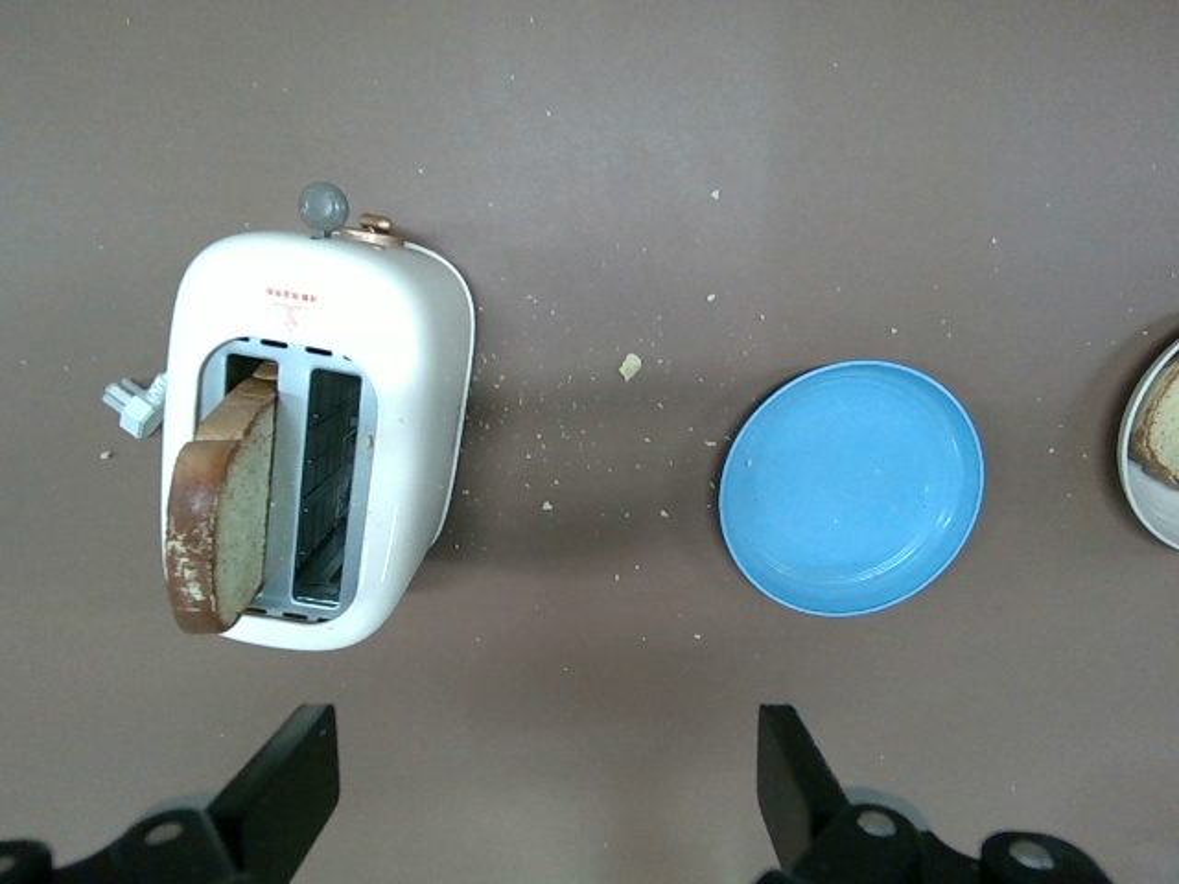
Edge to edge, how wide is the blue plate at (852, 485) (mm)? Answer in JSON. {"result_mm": 199}
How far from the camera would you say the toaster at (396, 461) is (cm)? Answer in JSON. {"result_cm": 36}
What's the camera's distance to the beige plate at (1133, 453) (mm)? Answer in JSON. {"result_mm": 536}
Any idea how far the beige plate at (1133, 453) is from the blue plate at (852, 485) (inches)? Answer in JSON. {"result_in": 8}
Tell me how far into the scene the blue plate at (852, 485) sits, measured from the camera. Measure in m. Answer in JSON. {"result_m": 0.54}
